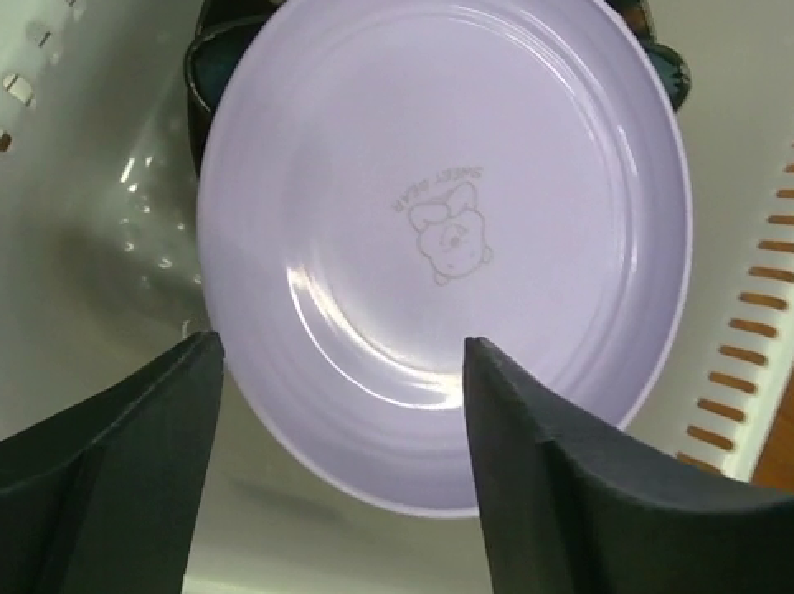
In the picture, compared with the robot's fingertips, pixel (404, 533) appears lower.
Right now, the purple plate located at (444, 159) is 0.108 m from the gripper tips.
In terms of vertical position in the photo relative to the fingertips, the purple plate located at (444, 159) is further up.
